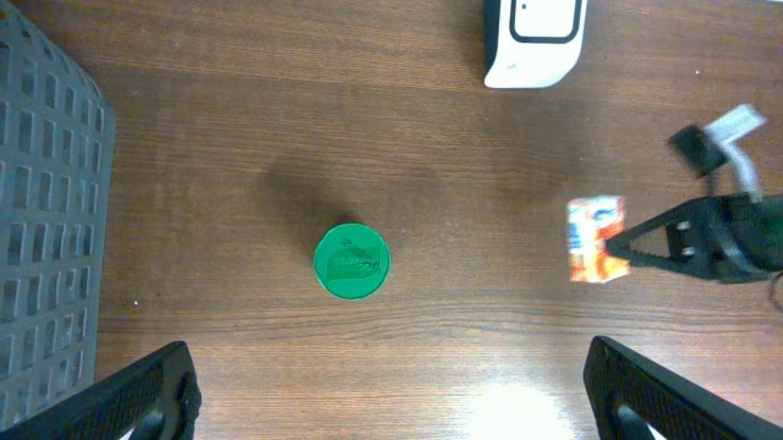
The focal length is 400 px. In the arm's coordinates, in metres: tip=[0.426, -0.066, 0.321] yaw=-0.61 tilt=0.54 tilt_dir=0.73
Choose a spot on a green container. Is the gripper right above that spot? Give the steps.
Green container: pixel (351, 258)
Where the gripper would land: (351, 278)
Offset right in the picture ≈ 0.000 m
Offset up in the picture ≈ 0.017 m
Picture right, in the arm's axes = (cos(yaw), sin(yaw)) = (cos(-0.61), sin(-0.61)) = (0.820, -0.573)
Picture up, in the arm's axes = (-sin(yaw), cos(yaw)) = (0.573, 0.820)
Move = offset right × picture right + offset up × picture up = 0.000 × (0.820, -0.573) + 0.017 × (0.573, 0.820) = (0.010, 0.014) m
New position = tip + move = (0.426, -0.066) + (0.010, 0.014) = (0.436, -0.052) m
Distance to move = √(0.010² + 0.014²) = 0.017 m
Lined up (within 0.02 m)? 0.017 < 0.02, so yes
